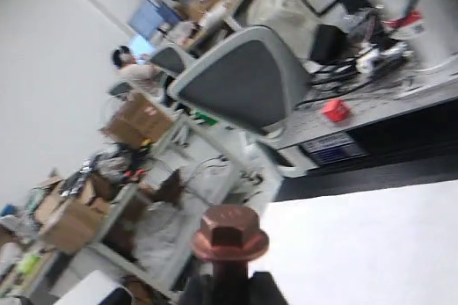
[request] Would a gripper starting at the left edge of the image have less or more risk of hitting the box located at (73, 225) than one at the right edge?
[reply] More.
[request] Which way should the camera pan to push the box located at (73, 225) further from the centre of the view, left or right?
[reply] Right.
